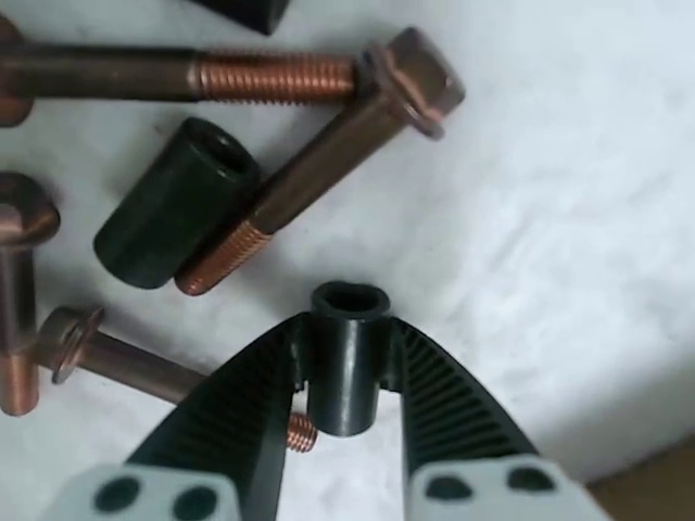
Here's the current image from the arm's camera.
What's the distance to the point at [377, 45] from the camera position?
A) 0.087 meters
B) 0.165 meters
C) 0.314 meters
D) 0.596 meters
A
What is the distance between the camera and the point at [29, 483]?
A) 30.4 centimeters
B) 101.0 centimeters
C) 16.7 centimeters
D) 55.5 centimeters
C
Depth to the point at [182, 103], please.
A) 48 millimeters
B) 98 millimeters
B
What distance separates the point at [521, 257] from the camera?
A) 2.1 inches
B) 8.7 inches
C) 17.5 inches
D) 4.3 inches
D
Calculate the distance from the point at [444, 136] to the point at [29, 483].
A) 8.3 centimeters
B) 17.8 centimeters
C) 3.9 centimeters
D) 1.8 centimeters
B
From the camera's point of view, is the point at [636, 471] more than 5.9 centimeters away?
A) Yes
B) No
A
